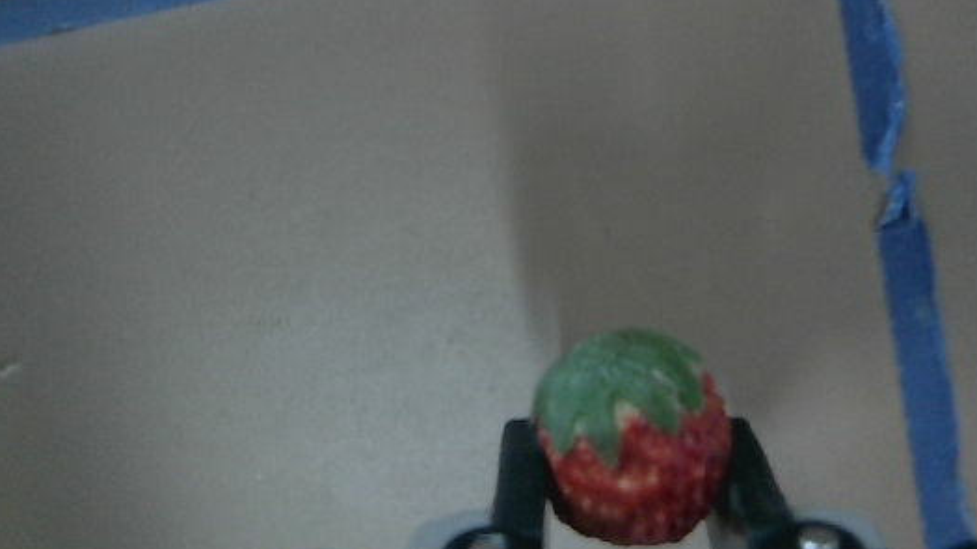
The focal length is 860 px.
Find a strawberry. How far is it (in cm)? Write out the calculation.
Pixel: (635, 428)
Edge pixels: (611, 334), (659, 542)
Size in pixels = √((659 − 611)² + (542 − 334)²) = 213 px
Actual size ≈ 3.2 cm
Distance from the camera = focal length × actual size ÷ size in pixels = 860 × 3.2 ÷ 213 = 12.9 cm
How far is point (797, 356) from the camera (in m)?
0.17
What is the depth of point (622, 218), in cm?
16.9
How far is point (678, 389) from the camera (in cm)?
13.1
